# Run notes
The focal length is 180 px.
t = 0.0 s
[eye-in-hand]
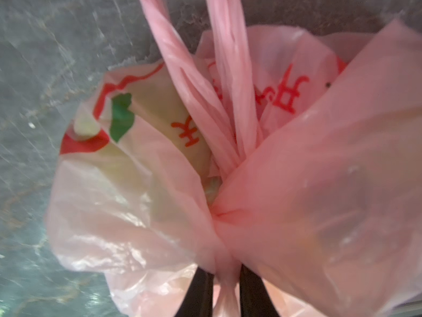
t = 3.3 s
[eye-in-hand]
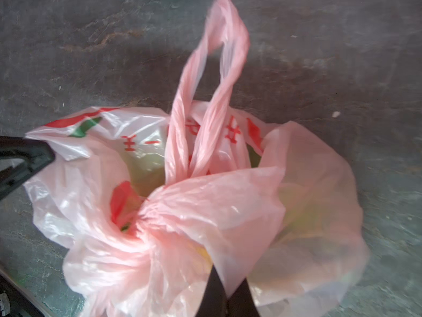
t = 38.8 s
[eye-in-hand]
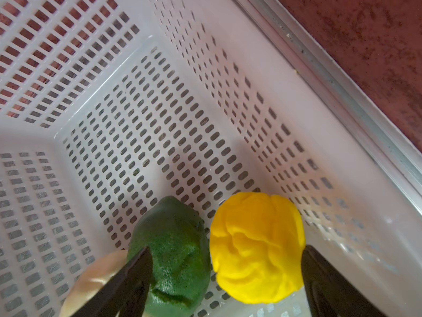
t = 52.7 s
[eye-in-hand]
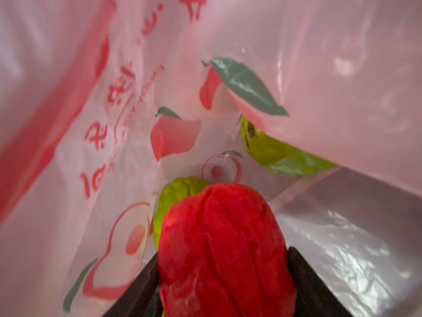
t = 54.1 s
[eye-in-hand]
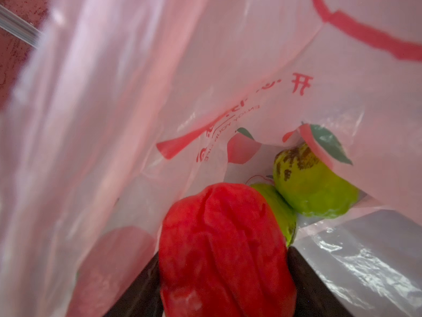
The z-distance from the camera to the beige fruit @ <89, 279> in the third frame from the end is 0.153 m.
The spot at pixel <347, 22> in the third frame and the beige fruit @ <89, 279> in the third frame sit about 0.312 m from each other.
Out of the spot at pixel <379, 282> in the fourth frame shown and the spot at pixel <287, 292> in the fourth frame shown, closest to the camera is the spot at pixel <287, 292> in the fourth frame shown.
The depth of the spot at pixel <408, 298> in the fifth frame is 0.149 m.
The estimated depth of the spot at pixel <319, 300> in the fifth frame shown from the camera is 0.056 m.
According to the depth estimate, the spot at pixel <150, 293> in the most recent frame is 0.067 m from the camera.
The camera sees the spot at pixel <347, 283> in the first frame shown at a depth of 0.134 m.
